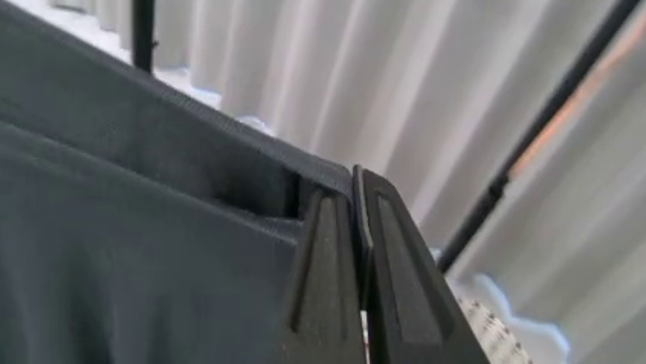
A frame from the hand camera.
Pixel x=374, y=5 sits 1.35 m from the camera.
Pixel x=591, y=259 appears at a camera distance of 1.29 m.
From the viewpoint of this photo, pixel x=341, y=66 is 1.49 m away.
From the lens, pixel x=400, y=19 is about 1.36 m away.
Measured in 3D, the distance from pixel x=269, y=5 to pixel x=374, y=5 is 0.40 m.
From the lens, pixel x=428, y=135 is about 1.45 m away.
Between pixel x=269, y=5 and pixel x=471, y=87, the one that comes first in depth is pixel x=471, y=87.
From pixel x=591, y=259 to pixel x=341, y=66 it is 0.87 m.
